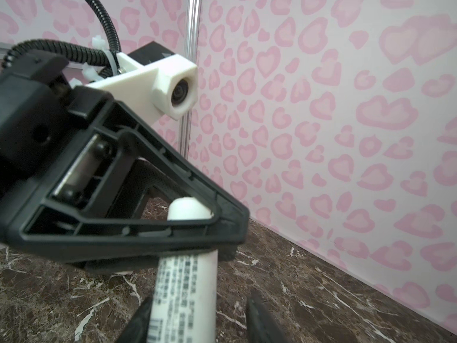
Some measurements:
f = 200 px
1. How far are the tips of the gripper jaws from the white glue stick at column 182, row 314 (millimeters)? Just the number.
24
